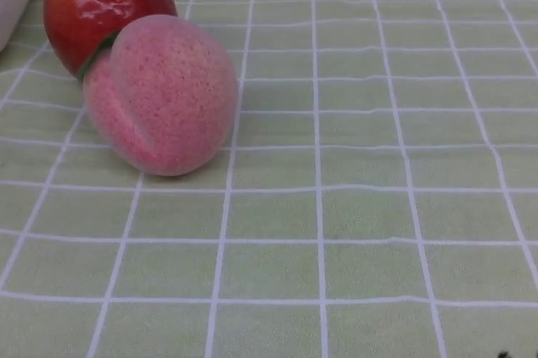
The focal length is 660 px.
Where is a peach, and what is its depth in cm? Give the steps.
Pixel: (160, 82)
Opposite edges: (118, 153), (213, 37)
Size in pixels = √((213 − 118)² + (153 − 37)²) = 150 px
Real size ≈ 7.6 cm
Distance from the camera = focal length × real size ÷ size in pixels = 660 × 7.6 ÷ 150 = 33.4 cm
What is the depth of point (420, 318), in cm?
28.3
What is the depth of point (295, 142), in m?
0.381
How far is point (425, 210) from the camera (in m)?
0.335
